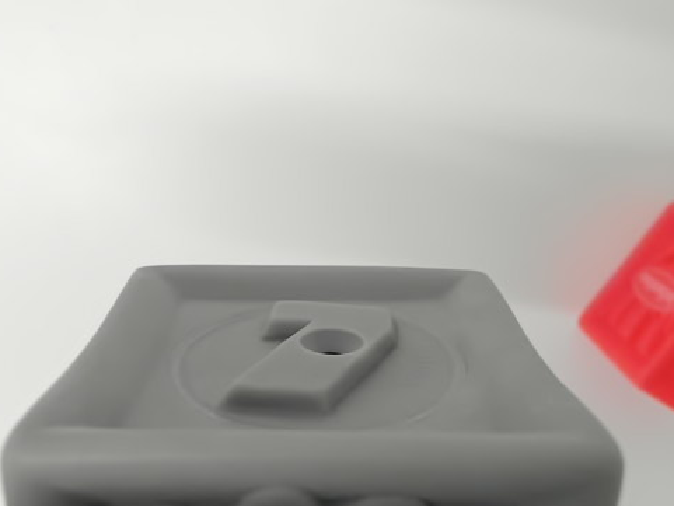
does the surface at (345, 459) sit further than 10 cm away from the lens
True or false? False
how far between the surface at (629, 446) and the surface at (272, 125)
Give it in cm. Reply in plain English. The direct distance between the surface at (629, 446) and the surface at (272, 125) works out to 18.0 cm.
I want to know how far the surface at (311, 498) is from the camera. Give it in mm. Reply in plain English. The surface at (311, 498) is at a depth of 69 mm.
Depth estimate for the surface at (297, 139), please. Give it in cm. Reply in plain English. The z-distance from the camera to the surface at (297, 139) is 24.3 cm.
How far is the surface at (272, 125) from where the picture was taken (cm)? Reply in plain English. In camera coordinates, the surface at (272, 125) has a depth of 24.2 cm.
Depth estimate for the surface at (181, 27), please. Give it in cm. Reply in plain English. The camera is separated from the surface at (181, 27) by 23.4 cm.
